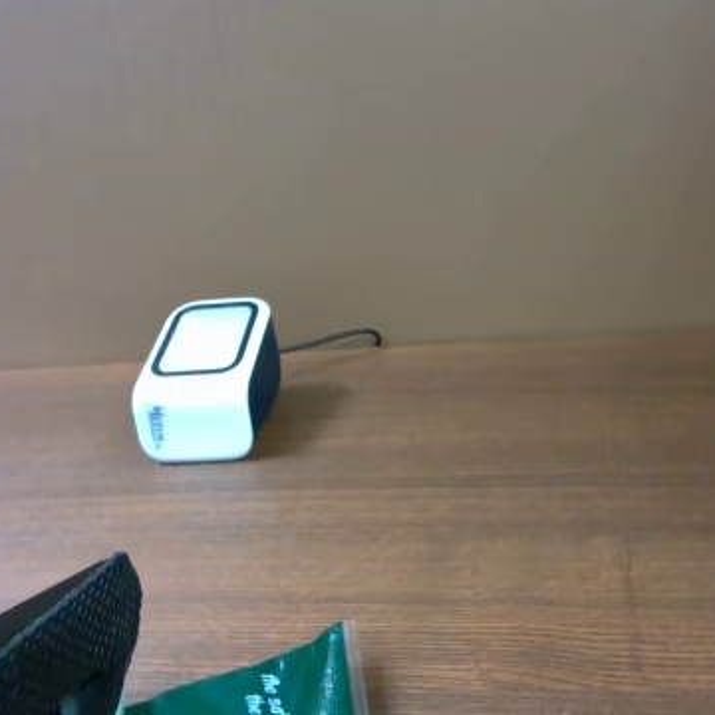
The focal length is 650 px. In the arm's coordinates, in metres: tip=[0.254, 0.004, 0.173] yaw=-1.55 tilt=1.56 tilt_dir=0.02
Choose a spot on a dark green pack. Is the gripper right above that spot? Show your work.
Dark green pack: at (306, 684)
Where the gripper would land: below the image
Offset right in the image ≈ -0.076 m
Offset up in the image ≈ 0.116 m
Image right, in the arm's axes = (cos(yaw), sin(yaw)) = (cos(-1.55), sin(-1.55)) = (0.021, -1.000)
Image up, in the arm's axes = (-sin(yaw), cos(yaw)) = (1.000, 0.021)
Move = offset right × image right + offset up × image up = -0.076 × (0.021, -1.000) + 0.116 × (1.000, 0.021) = (0.114, 0.078) m
Target = tip + move = (0.254, 0.004) + (0.114, 0.078) = (0.368, 0.082) m
Distance to move = √(0.114² + 0.078²) = 0.138 m
Lined up (within 0.02 m)? 0.138 ≥ 0.02, so no
